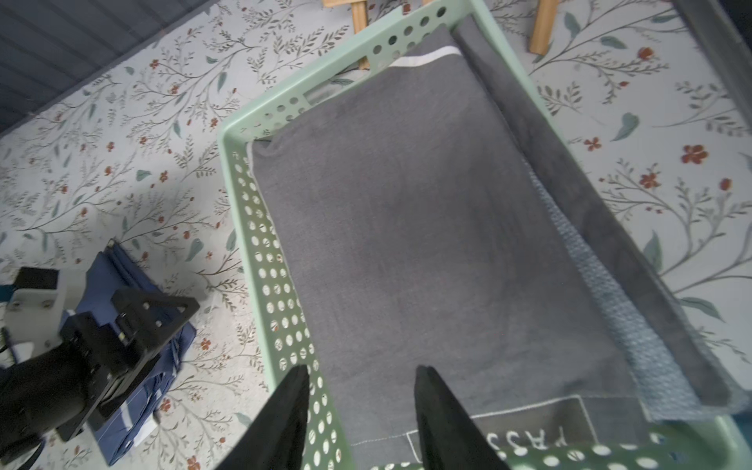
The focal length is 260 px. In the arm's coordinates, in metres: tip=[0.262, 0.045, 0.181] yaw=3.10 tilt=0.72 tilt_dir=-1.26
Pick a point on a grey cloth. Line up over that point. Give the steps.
Grey cloth: pixel (434, 273)
Going straight down, the gripper lands at: (408, 334)
Gap right in the picture ≈ 0.020 m
Gap up in the picture ≈ 0.042 m
Picture right, in the arm's axes = (cos(yaw), sin(yaw)) = (cos(3.10), sin(3.10)) = (-0.999, 0.042)
Picture up, in the arm's axes = (-sin(yaw), cos(yaw)) = (-0.042, -0.999)
Move = gap right × picture right + gap up × picture up = 0.020 × (-0.999, 0.042) + 0.042 × (-0.042, -0.999) = (-0.022, -0.041) m
Target = tip + move = (0.262, 0.045) + (-0.022, -0.041) = (0.240, 0.004) m
Distance to move = √((-0.022)² + (-0.041)²) = 0.047 m
Lined up already (within 0.02 m)? 0.047 ≥ 0.02, so no
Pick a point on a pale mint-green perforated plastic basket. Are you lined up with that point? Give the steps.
Pale mint-green perforated plastic basket: pixel (675, 446)
Going straight down, the gripper lands at: (408, 334)
Gap right in the picture ≈ 0.148 m
Gap up in the picture ≈ -0.050 m
Picture right, in the arm's axes = (cos(yaw), sin(yaw)) = (cos(3.10), sin(3.10)) = (-0.999, 0.042)
Picture up, in the arm's axes = (-sin(yaw), cos(yaw)) = (-0.042, -0.999)
Move = gap right × picture right + gap up × picture up = 0.148 × (-0.999, 0.042) + (-0.050) × (-0.042, -0.999) = (-0.146, 0.056) m
Target = tip + move = (0.262, 0.045) + (-0.146, 0.056) = (0.116, 0.101) m
Distance to move = √((-0.146)² + 0.056²) = 0.156 m
Lined up (within 0.02 m)? 0.156 ≥ 0.02, so no
